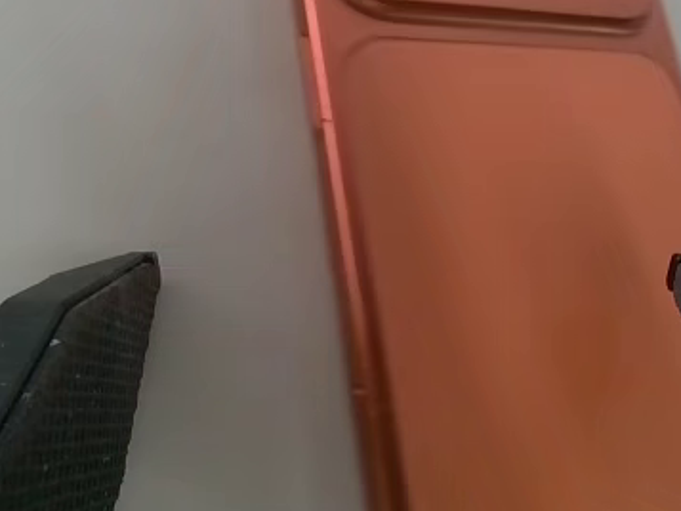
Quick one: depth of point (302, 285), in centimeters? 11.2 centimeters
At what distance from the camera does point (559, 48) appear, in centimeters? 13.5 centimeters
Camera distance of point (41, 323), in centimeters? 7.3 centimeters
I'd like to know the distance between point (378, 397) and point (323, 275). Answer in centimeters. 2.0 centimeters
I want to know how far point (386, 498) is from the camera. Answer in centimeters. 10.3 centimeters
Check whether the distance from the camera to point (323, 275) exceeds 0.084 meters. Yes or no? yes
